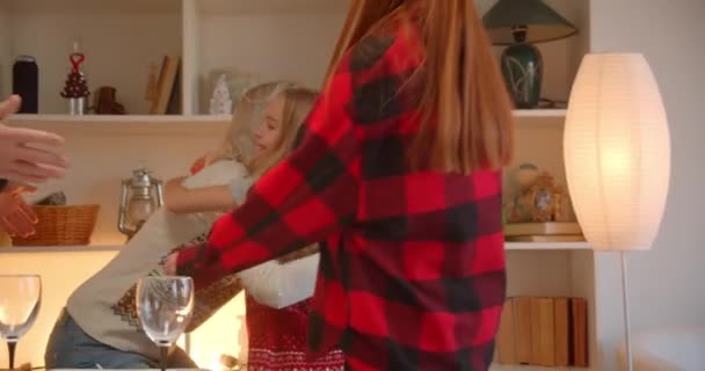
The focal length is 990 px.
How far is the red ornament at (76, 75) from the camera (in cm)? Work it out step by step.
Edge pixels: (72, 52), (76, 98)
Real size ~ 14.1 cm
Size in pixels = sqrt((76 - 72)**2 + (98 - 52)**2) = 46 px
Distance = focal length * real size / size in pixels = 990 * 14.1 / 46 = 303.5 cm
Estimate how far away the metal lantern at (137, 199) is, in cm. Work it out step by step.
Edge pixels: (134, 170), (133, 235)
Real size ~ 20.1 cm
Size in pixels = sqrt((134 - 133)**2 + (235 - 170)**2) = 65 px
Distance = focal length * real size / size in pixels = 990 * 20.1 / 65 = 306.1 cm
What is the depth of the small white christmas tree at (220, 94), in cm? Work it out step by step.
Edge pixels: (224, 73), (220, 115)
Real size ~ 12.5 cm
Size in pixels = sqrt((224 - 220)**2 + (115 - 73)**2) = 42 px
Distance = focal length * real size / size in pixels = 990 * 12.5 / 42 = 294.6 cm
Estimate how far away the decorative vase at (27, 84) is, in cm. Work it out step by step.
Edge pixels: (25, 55), (25, 113)
Real size ~ 17.9 cm
Size in pixels = 113 - 55 = 58 px
Distance = focal length * real size / size in pixels = 990 * 17.9 / 58 = 305.5 cm
